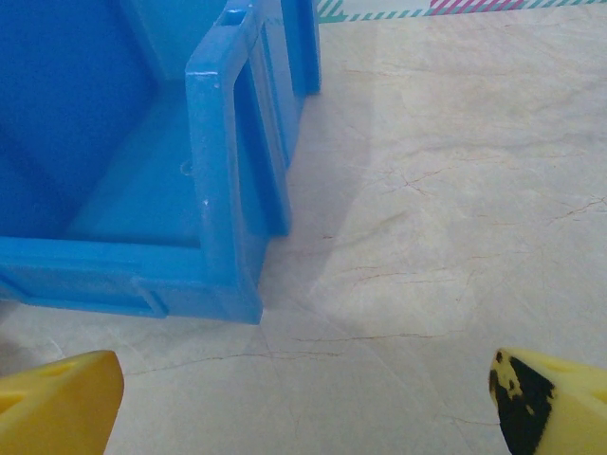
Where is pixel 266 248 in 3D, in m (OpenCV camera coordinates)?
(-0.017, 0.011, 0.200)

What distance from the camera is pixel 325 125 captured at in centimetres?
26.1

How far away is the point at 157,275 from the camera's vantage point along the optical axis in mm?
131

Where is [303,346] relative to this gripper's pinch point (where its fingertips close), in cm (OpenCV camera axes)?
(0.1, 1.7, 7.2)

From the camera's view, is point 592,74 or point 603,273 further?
point 592,74

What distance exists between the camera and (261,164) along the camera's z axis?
16.4cm

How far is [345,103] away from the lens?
274mm

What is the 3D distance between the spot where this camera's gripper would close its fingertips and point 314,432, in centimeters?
6.6

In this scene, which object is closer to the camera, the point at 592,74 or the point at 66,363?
the point at 66,363

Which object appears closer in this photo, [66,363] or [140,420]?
[66,363]

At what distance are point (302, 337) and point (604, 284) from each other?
0.137 m

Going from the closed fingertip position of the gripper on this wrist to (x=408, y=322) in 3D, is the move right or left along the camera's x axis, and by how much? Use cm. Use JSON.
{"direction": "right", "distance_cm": 4.7}

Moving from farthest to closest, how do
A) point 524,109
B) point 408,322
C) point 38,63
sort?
point 524,109, point 38,63, point 408,322

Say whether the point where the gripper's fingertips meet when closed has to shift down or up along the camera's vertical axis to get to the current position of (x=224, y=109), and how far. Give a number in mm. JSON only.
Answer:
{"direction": "up", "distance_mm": 69}

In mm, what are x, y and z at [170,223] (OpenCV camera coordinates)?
(-75, -3, 217)

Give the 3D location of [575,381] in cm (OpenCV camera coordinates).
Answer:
(5.3, 2.9, 7.0)

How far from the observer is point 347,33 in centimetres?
34.3

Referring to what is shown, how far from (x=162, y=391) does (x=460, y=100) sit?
0.256 meters

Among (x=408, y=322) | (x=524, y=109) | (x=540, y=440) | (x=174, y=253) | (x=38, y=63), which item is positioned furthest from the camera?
(x=524, y=109)

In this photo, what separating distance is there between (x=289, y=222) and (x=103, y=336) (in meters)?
0.108

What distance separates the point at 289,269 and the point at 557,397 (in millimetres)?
133

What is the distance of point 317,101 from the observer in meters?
0.280

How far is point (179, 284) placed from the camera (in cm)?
13.0

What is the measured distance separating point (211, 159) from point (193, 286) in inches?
1.79

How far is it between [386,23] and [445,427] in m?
0.340

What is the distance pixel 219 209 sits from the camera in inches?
4.63

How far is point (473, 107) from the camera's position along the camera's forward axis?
253mm
